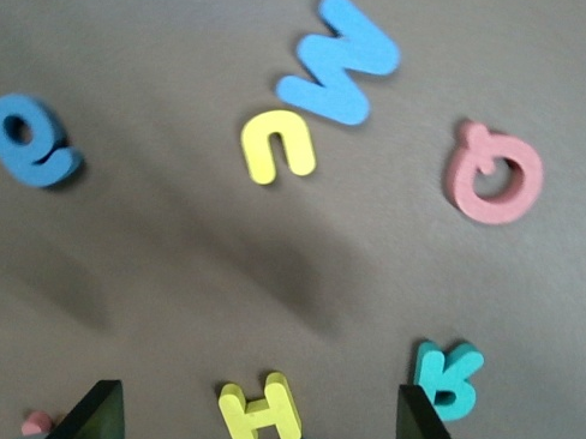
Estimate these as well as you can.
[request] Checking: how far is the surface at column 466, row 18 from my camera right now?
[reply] 6.3in
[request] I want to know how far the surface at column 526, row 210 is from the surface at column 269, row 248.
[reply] 3.8in
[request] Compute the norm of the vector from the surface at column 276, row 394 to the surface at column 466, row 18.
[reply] 6.3in
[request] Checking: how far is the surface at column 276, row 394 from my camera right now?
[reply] 7.6in
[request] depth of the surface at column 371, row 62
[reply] 6.2in
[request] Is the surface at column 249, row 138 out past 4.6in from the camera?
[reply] yes
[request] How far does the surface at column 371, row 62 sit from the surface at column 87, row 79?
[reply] 3.9in
